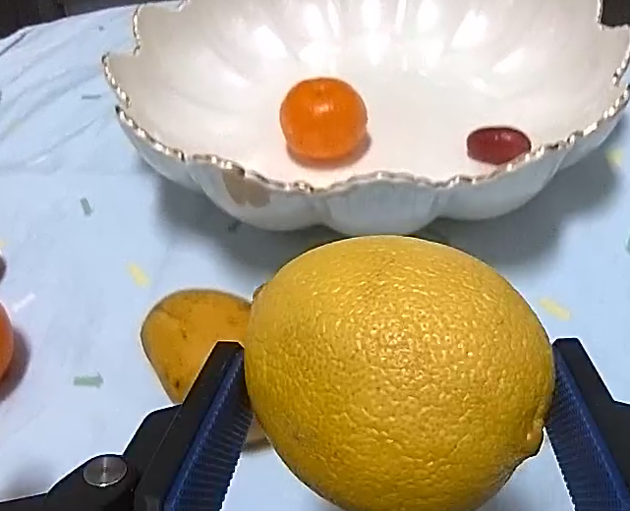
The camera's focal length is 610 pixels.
(1) Quick one: depth of the spot at (0, 374)? Report lengths in millimetres. Roughly is fine. Format: JSON
Solution: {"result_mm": 238}
(2) Depth to the spot at (65, 45), please. Report lengths in millimetres. Roughly is fine. Format: JSON
Solution: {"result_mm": 464}
(3) does the spot at (10, 431) exceed 120 millimeters in distance from the camera
Format: JSON
Solution: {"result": true}
(4) How distant is the spot at (451, 262) from the spot at (222, 115)? Report lengths in millimetres. Roughly is fine. Format: JSON
Solution: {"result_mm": 275}
